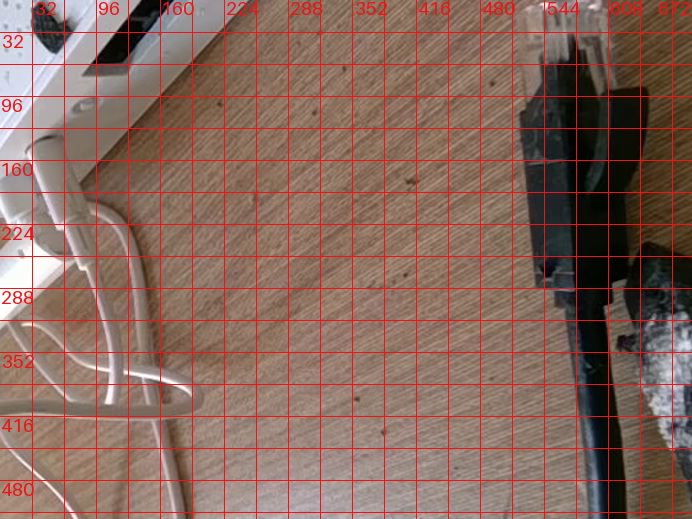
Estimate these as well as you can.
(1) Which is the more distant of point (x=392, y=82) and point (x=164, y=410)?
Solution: point (x=164, y=410)
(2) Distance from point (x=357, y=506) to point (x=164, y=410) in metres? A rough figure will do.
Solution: 0.05 meters
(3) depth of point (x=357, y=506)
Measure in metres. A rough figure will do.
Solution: 0.18 meters
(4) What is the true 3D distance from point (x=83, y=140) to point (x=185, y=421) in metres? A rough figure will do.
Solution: 0.07 meters
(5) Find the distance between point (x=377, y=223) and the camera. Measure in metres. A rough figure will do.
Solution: 0.16 meters
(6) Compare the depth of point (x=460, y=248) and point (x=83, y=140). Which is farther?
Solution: point (x=83, y=140)
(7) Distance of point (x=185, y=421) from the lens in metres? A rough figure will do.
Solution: 0.21 meters
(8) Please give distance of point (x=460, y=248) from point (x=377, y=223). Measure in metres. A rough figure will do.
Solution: 0.02 meters
